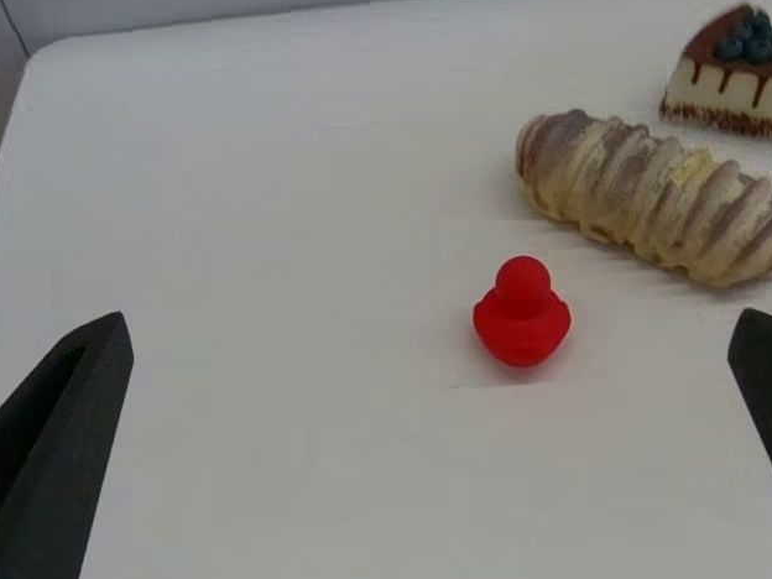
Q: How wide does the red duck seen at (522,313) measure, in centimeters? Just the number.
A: 4.3
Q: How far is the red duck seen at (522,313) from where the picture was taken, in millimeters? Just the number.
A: 379
